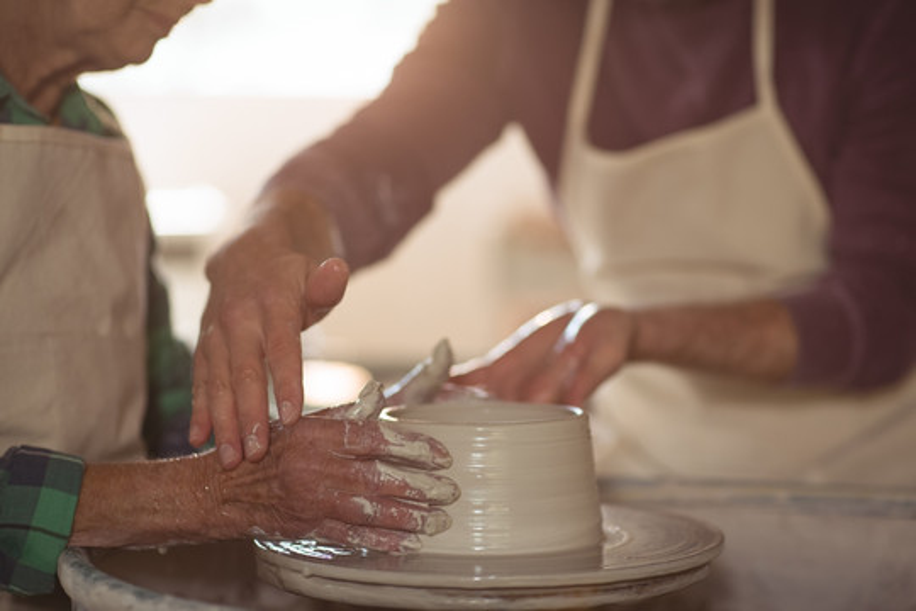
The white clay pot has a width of 20 centimeters.
